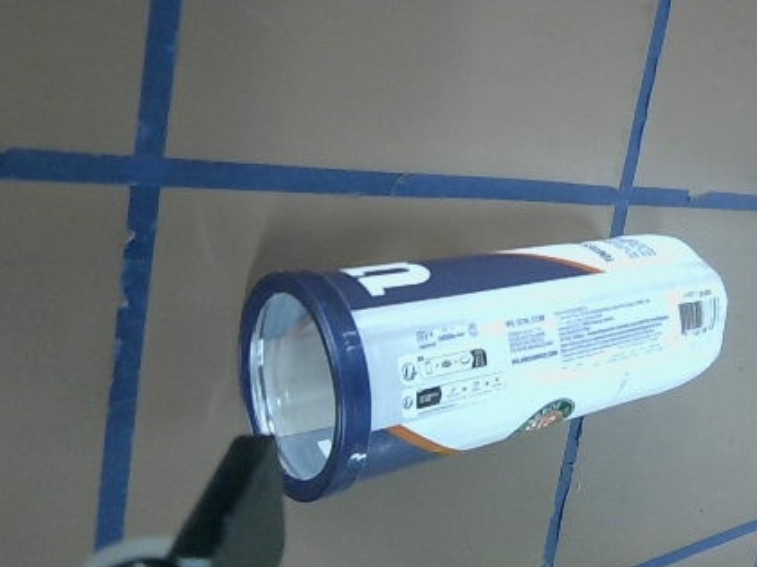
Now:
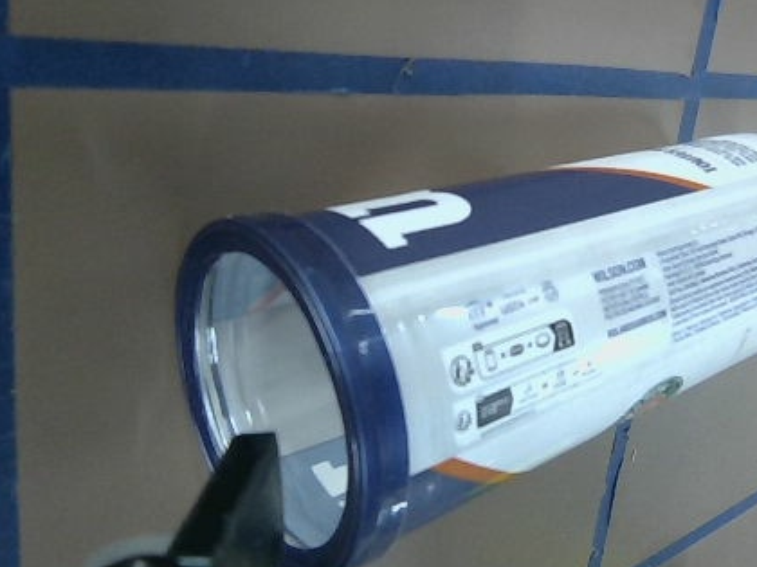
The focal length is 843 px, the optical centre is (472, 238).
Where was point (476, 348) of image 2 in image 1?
[419, 359]
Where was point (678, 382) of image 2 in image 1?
[570, 404]
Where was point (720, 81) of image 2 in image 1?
[645, 193]
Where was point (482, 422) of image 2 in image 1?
[419, 405]
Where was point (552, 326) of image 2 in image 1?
[472, 352]
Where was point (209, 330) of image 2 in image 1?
[260, 343]
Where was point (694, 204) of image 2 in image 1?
[589, 282]
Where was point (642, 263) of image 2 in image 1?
[542, 318]
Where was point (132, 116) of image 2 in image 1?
[225, 206]
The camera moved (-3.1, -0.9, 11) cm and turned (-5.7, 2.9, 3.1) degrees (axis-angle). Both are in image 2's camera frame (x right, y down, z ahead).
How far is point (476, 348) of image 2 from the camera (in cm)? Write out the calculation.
Match in image 1: (419, 359)
Lens distortion: small
With the camera's turn undone = (419, 359) rotated by (5.7, -2.9, -3.1) degrees = (381, 279)
Parallax in x = 381 - 476 = -95 px
Pixels from centre = 381 - 472 = -91 px
Depth = (focal length × move right - pixels from centre × move ahead) / parallax = (843 × (-3.1) - (-91) × 11) / (-95) = (-2613.3 - (-1001)) / (-95) = -1612.3 / (-95) = 17.0 cm
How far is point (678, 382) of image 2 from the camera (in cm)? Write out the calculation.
Match in image 1: (570, 404)
Lens distortion: small
With the camera's turn undone = (570, 404) rotated by (5.7, -2.9, -3.1) degrees = (532, 313)
Parallax in x = 532 - 678 = -146 px
Pixels from centre = 532 - 472 = 60 px
Depth = (focal length × move right - pixels from centre × move ahead) / parallax = (843 × (-3.1) - 60 × 11) / (-146) = (-2613.3 - 660) / (-146) = -3273.3 / (-146) = 22.4 cm
